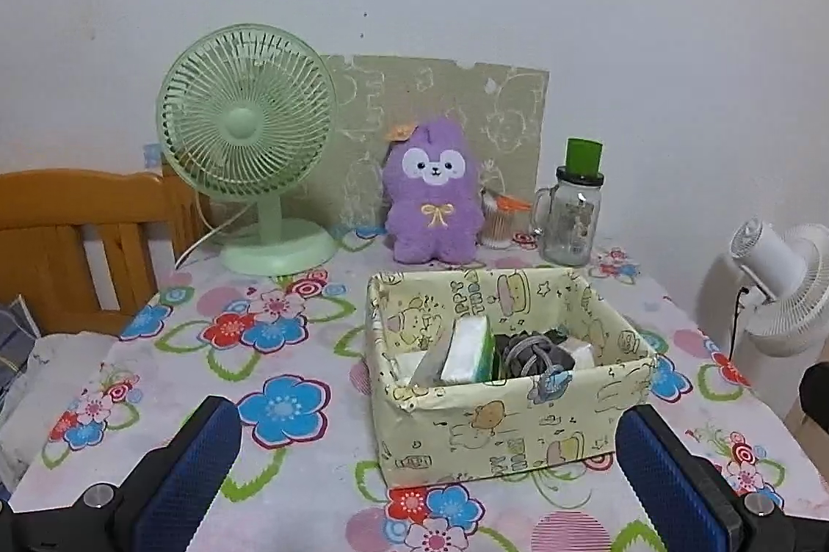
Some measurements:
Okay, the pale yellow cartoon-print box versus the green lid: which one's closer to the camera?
The pale yellow cartoon-print box is closer.
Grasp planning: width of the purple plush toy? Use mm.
133 mm or so.
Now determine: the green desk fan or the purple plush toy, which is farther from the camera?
The purple plush toy is farther.
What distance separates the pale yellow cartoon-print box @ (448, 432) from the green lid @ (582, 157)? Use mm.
Roughly 475 mm.
